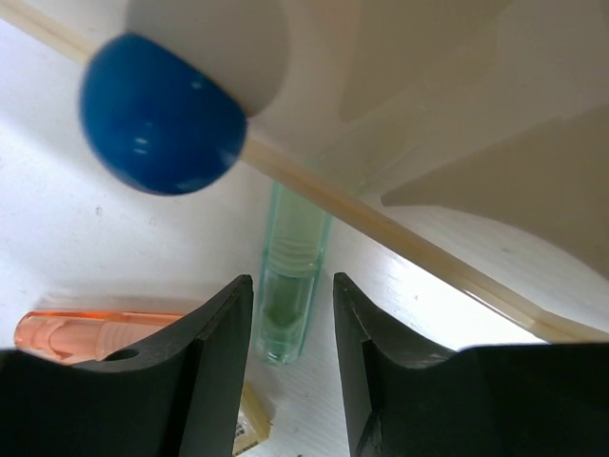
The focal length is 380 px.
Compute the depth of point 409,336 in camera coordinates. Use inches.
3in
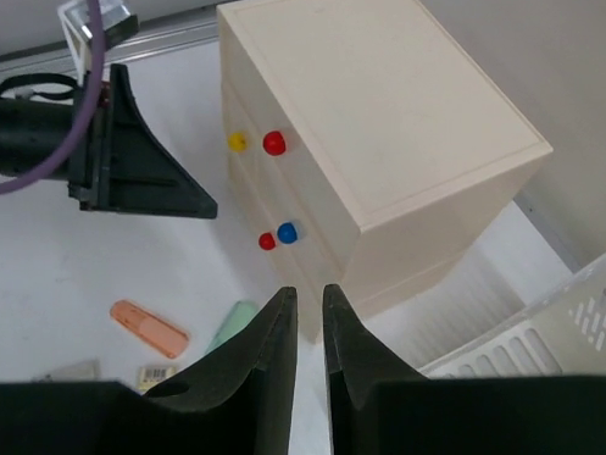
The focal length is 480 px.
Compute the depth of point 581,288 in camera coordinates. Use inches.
18in
